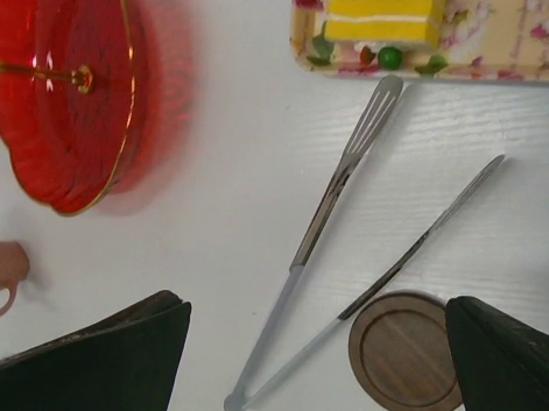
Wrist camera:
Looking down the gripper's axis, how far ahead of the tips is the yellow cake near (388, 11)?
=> 18.6 cm
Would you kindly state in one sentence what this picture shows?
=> The picture shows a robot gripper's view of a white surface with metal utensils, a red dish, a floral tray bearing a yellow cake-like item, and a round wooden object.
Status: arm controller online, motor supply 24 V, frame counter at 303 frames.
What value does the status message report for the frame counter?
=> The frame counter is reported at 303 frames.
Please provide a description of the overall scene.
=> A white surface holds two long metal utensils with pale grey handles, one slotted and one with a slim, narrow head, beside a round brown wooden item. A translucent red dish with a gold rim is at the upper left, and a floral tray carrying a yellow cake-like item is at the upper right. Part of a small brownish cup is visible at the left edge, and two dark gripper fingers extend into the lower part of the view.
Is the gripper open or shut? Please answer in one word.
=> Open
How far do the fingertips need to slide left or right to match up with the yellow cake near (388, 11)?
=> Right: 3.9 cm
